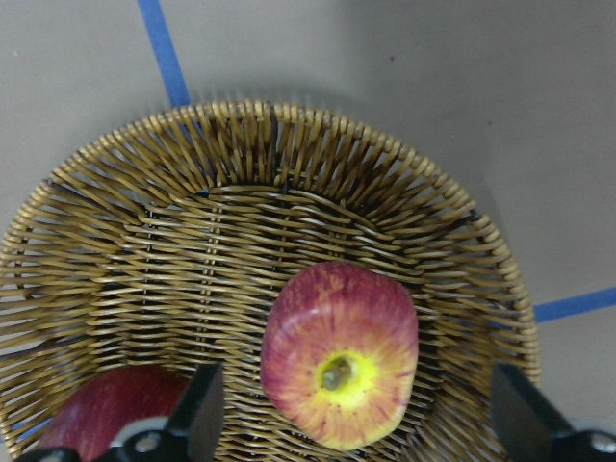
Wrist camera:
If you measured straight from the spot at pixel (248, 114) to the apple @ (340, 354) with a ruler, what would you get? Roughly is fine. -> 4 inches.
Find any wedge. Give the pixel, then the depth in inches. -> I can't find the wedge in this picture.
